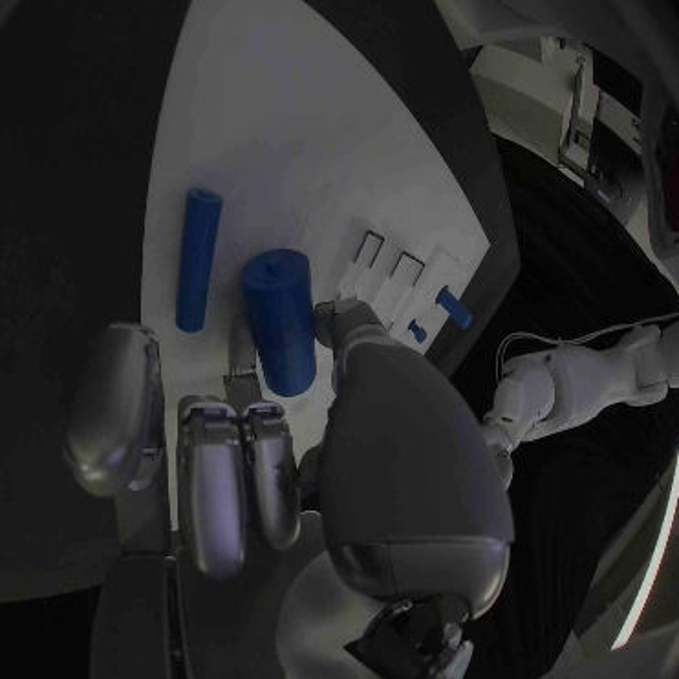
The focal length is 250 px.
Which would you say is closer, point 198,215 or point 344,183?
point 198,215

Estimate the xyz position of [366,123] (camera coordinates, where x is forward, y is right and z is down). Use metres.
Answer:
(0.118, 0.018, -0.094)

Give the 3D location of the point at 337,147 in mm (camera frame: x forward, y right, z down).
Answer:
(115, 1, -80)

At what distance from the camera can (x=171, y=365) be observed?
0.377 feet

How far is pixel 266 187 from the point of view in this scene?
0.103m

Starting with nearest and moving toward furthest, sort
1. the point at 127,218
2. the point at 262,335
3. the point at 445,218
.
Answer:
1. the point at 127,218
2. the point at 262,335
3. the point at 445,218

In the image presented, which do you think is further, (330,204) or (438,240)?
(438,240)

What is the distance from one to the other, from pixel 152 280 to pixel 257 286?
0.158 feet

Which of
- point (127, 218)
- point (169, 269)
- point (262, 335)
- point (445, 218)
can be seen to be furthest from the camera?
point (445, 218)

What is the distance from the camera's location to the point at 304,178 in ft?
0.373

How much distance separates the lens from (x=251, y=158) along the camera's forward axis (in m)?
0.092

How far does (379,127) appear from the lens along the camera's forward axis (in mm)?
124

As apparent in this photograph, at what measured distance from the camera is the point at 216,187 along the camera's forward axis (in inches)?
3.49

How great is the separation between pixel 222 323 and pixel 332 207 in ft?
0.263

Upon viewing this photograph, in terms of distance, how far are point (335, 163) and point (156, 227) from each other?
9.0cm

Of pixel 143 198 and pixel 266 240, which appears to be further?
pixel 266 240

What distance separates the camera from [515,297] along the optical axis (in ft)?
3.381

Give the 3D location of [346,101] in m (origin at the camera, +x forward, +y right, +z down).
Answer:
(0.104, 0.007, -0.095)

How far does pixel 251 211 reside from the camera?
105 millimetres

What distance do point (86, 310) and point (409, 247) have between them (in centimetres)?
21.8

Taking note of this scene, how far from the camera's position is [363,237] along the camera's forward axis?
16.1 cm

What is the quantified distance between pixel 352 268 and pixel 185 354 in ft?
0.356

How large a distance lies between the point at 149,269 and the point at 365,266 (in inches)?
4.92
